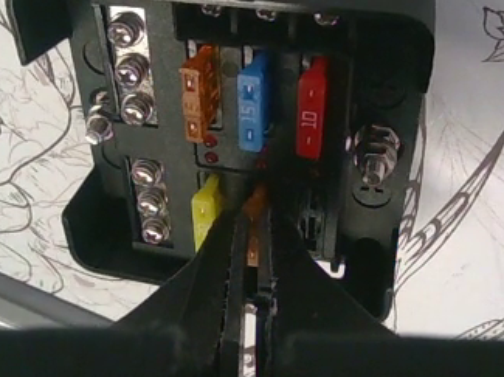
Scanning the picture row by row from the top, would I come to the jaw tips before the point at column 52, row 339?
yes

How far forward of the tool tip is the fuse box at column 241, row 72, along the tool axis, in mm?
11 mm

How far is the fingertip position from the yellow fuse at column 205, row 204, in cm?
0.9 cm

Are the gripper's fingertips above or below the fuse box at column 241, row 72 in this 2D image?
below

